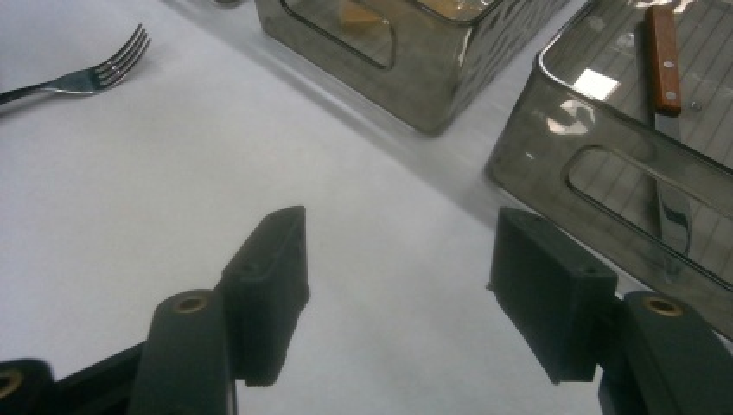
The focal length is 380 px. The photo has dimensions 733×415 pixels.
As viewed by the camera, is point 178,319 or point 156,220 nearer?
point 178,319

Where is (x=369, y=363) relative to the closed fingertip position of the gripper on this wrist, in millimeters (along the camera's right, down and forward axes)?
(-7, 62, 52)

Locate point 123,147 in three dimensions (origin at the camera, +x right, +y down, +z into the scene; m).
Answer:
(-0.139, -0.034, 0.214)

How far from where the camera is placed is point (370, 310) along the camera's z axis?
0.575 ft

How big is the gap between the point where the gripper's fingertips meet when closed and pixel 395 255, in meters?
0.078

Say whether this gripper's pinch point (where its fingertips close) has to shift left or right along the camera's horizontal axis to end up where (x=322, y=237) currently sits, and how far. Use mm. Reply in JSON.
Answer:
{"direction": "left", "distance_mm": 31}

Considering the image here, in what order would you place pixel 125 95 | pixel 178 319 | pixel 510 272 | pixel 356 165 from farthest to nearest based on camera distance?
1. pixel 125 95
2. pixel 356 165
3. pixel 510 272
4. pixel 178 319

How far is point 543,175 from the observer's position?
176mm

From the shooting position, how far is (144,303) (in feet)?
0.571

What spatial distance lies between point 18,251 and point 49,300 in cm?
3.4

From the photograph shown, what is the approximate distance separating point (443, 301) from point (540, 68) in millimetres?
108

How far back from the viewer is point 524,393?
0.161 meters

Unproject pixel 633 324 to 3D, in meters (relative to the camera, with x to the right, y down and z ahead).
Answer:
(0.044, 0.019, 0.061)

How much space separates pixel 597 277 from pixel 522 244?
2.0 cm

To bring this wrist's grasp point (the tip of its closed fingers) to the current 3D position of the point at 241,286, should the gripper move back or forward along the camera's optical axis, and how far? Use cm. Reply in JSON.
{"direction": "back", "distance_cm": 4.5}

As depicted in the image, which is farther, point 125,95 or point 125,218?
point 125,95

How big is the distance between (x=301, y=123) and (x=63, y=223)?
0.442 ft

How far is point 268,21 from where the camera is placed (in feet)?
0.809

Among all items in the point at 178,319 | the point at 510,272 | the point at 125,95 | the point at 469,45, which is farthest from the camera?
the point at 125,95

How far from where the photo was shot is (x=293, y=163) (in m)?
0.211

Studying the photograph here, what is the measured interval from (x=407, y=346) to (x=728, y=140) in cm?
22.8

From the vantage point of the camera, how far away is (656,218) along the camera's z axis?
0.199 m

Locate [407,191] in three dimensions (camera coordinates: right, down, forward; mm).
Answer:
(22, -9, 205)

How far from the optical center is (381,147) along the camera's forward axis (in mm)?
217

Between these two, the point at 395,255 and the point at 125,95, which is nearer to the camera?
the point at 395,255

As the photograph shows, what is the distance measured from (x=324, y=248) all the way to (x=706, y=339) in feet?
0.495

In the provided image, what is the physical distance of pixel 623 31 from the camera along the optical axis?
26.3 centimetres
